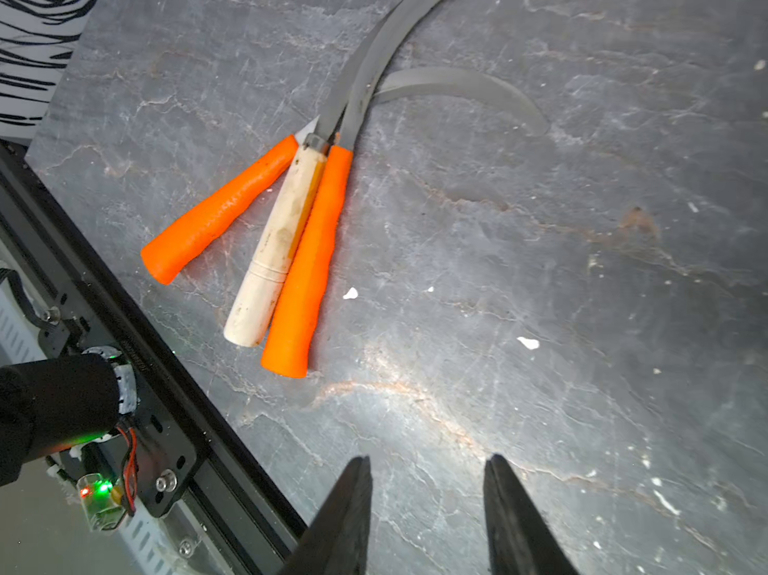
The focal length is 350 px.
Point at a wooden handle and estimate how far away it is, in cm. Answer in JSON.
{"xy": [258, 293], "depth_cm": 22.4}
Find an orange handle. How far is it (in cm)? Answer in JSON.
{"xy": [182, 241], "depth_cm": 25.5}
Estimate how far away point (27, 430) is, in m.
0.218
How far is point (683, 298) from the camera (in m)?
0.176
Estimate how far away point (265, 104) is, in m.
0.259
